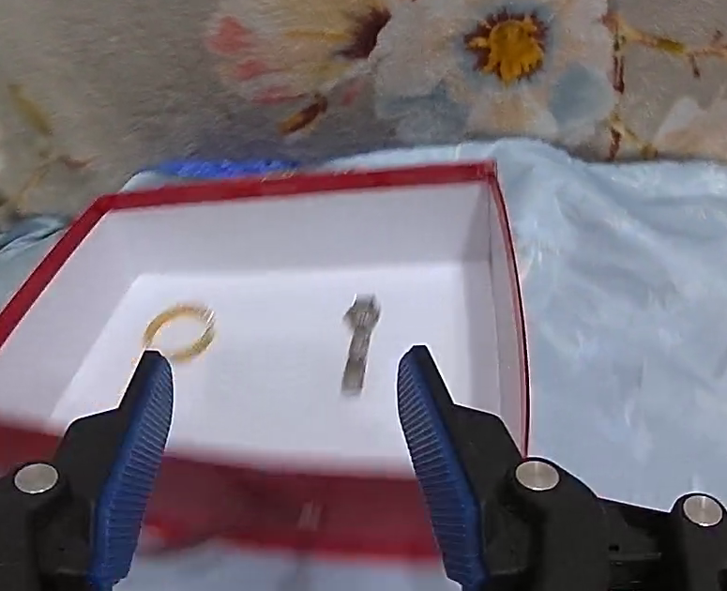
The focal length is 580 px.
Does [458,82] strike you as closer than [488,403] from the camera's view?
No

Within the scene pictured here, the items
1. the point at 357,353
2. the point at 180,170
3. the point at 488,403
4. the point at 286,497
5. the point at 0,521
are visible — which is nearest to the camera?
the point at 0,521

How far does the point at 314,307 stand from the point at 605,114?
31.4cm

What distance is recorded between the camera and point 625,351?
0.38 m

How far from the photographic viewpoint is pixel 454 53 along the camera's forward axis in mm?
452

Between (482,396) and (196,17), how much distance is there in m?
0.38

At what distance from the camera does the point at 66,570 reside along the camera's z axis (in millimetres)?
61

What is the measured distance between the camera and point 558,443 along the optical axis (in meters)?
0.33

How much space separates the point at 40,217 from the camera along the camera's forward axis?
61.6 centimetres

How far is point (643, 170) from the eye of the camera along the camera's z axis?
1.625 ft

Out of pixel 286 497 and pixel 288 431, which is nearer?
pixel 286 497

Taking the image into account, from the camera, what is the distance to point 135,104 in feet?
1.69

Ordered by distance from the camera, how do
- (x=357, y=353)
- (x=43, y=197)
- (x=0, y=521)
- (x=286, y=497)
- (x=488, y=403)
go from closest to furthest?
(x=0, y=521), (x=286, y=497), (x=488, y=403), (x=357, y=353), (x=43, y=197)

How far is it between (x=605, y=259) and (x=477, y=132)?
0.17 metres

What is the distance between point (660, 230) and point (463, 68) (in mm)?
211

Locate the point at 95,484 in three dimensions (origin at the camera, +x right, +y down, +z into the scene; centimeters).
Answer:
(-3.8, 2.9, 7.6)

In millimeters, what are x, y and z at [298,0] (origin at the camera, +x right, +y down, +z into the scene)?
(-48, -237, 425)

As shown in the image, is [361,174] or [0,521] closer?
[0,521]

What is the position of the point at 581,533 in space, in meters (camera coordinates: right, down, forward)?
(0.030, 0.033, 0.071)

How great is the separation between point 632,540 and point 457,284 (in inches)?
14.62

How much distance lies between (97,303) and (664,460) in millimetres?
435

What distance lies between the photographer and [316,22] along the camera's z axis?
439mm

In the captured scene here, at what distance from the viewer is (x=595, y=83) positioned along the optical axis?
1.509 ft
